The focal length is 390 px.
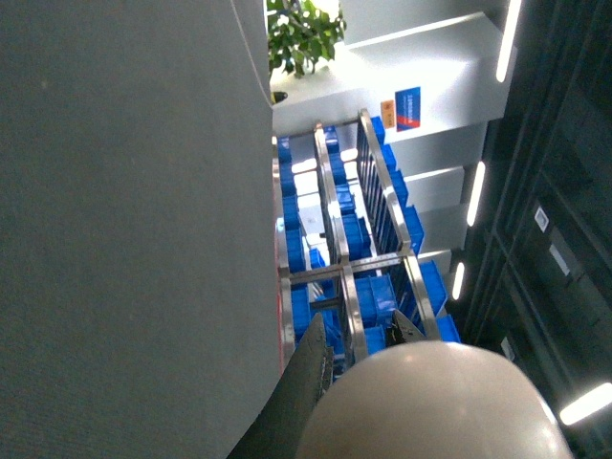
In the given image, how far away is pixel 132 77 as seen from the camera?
0.396 metres

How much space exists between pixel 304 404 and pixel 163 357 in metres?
0.308

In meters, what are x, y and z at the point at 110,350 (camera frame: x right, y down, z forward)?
(-0.147, 0.081, 0.276)

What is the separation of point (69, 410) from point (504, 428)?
0.253 metres

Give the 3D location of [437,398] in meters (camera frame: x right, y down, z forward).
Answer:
(0.022, 0.029, 0.070)

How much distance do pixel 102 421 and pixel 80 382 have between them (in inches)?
1.29

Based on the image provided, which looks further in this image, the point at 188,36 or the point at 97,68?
the point at 188,36

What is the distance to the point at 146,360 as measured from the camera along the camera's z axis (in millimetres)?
317

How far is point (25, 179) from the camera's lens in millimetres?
232

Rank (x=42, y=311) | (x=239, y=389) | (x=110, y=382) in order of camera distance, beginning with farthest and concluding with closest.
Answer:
1. (x=239, y=389)
2. (x=110, y=382)
3. (x=42, y=311)

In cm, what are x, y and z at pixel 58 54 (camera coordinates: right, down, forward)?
(-19.4, -14.0, 28.9)

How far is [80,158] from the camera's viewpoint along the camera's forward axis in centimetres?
28.9

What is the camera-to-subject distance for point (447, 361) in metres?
0.077

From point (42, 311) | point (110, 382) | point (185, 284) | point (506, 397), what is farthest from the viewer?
point (185, 284)

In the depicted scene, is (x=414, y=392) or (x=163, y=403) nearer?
(x=414, y=392)

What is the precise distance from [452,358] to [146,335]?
30.5cm

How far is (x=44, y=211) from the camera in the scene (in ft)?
0.793

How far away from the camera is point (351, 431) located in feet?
0.228

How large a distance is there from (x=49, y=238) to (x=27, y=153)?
0.055m

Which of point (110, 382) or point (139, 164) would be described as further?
point (139, 164)

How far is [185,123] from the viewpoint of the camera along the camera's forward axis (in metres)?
0.521

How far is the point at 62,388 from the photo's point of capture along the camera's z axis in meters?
0.228

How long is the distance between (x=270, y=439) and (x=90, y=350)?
241 millimetres
